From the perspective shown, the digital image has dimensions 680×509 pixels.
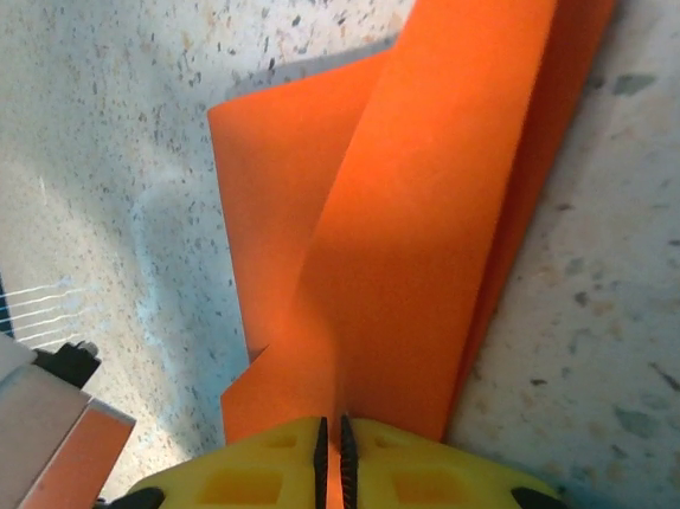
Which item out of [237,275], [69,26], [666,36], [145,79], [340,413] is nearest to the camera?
[666,36]

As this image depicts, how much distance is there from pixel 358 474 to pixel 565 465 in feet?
0.095

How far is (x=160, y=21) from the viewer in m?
0.123

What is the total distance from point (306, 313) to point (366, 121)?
40 millimetres

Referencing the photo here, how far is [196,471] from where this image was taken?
6.6 cm

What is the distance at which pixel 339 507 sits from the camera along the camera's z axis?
0.321 ft

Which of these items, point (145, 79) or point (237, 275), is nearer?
point (237, 275)

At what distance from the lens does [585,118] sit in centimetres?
5.4

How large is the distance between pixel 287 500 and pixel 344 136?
5.5 centimetres

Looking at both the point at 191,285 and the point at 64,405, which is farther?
the point at 191,285

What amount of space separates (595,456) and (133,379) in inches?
8.03

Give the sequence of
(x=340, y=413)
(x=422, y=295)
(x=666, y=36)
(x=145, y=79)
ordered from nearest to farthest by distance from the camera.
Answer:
(x=666, y=36)
(x=422, y=295)
(x=340, y=413)
(x=145, y=79)

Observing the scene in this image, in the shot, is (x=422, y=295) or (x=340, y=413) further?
(x=340, y=413)

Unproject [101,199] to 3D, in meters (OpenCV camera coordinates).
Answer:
(-0.101, -0.023, 0.193)

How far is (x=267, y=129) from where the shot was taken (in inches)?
3.59

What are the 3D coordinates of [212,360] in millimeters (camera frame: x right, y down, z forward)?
(-40, 33, 143)

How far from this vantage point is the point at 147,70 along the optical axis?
13.5cm

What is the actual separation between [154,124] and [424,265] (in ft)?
0.347

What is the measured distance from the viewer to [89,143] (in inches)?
7.46

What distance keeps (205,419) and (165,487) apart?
0.334 ft

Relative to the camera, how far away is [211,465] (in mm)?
68

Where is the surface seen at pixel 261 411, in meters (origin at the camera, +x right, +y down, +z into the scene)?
(-0.020, 0.040, 0.115)

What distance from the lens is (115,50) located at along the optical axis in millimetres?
149
